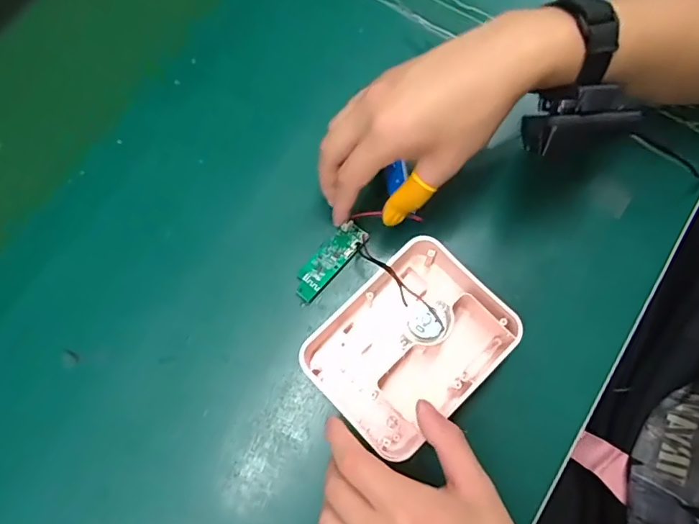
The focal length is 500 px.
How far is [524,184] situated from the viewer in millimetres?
408

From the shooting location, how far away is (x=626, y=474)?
0.423m

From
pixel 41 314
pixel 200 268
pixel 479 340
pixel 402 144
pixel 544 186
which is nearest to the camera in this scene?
pixel 402 144

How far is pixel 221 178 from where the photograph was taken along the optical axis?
0.499 metres

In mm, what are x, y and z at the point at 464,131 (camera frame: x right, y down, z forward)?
(70, -80, 306)

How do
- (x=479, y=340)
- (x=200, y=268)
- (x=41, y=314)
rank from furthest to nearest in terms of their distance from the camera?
(x=200, y=268) > (x=41, y=314) > (x=479, y=340)

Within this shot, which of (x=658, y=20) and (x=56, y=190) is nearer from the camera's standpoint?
(x=658, y=20)

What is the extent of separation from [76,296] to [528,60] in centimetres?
42.5

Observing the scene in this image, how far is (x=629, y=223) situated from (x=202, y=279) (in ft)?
1.281

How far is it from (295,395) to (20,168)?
32.7 centimetres

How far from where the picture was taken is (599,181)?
1.301 ft

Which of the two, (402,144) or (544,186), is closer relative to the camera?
(402,144)

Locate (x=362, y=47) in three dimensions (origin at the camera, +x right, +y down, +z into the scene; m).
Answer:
(0.012, -0.190, 0.446)

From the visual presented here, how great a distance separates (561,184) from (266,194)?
0.275m

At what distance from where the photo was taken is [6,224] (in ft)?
1.474

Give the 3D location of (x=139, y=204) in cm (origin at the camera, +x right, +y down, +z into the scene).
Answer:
(-20.5, -5.6, 49.0)

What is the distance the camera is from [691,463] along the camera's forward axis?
0.376 meters

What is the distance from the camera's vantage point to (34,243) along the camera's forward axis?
0.458 metres

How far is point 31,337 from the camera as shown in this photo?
439 mm

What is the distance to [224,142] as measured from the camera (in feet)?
1.598

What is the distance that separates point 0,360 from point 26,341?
2.4cm

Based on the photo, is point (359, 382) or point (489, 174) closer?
point (359, 382)

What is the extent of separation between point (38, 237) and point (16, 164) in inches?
2.66
